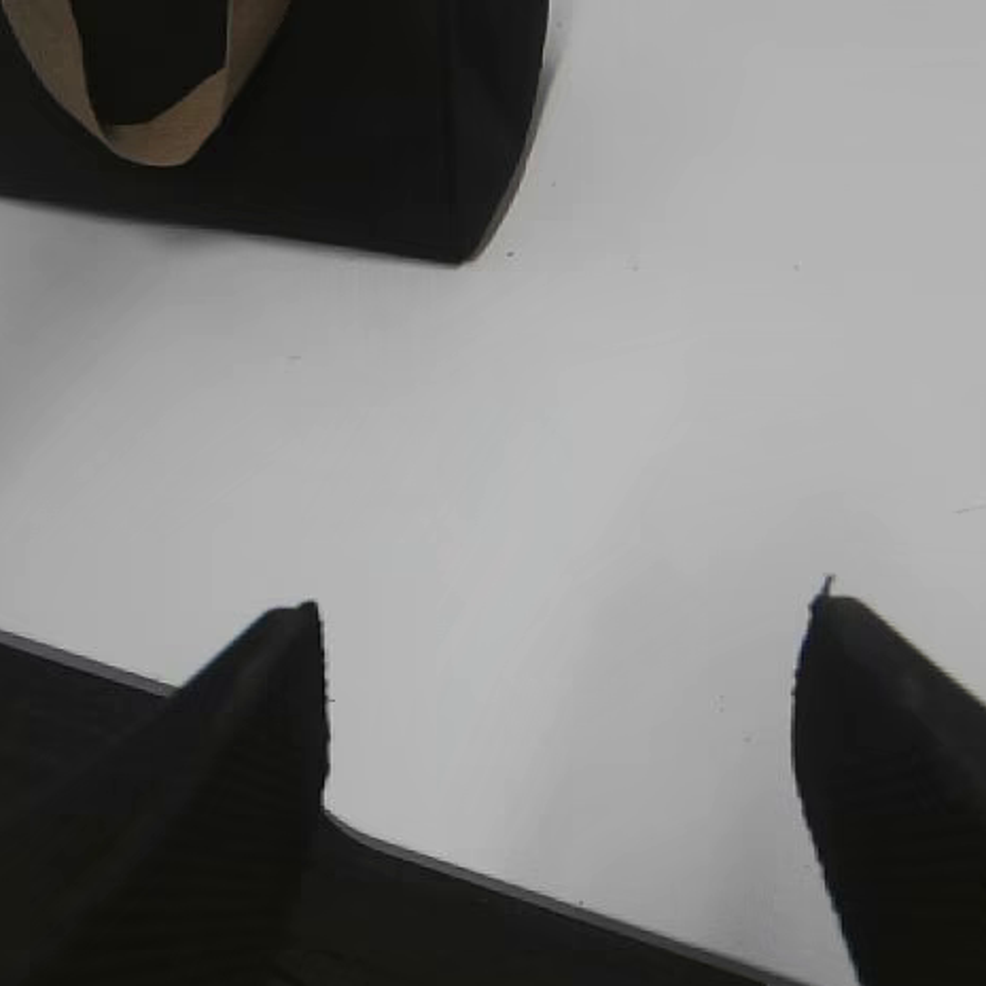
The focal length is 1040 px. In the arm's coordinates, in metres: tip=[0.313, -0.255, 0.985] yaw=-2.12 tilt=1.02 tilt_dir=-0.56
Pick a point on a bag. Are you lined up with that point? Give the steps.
Bag: at (319, 128)
Going straight down, the gripper lands at: (534, 976)
Gap right in the image ≈ -0.087 m
Gap up in the image ≈ 0.291 m
Image right, in the arm's axes = (cos(yaw), sin(yaw)) = (cos(-2.12), sin(-2.12)) = (-0.522, -0.853)
Image up, in the arm's axes = (-sin(yaw), cos(yaw)) = (0.853, -0.522)
Move = gap right * image right + gap up * image up = -0.087 * (-0.522, -0.853) + 0.291 * (0.853, -0.522) = (0.294, -0.078) m
Goal = tip + move = (0.313, -0.255) + (0.294, -0.078) = (0.607, -0.333) m
Length of the move = sqrt(0.294^2 + (-0.078)^2) = 0.304 m
Lined up (within 0.02 m)? 0.304 >= 0.02, so no
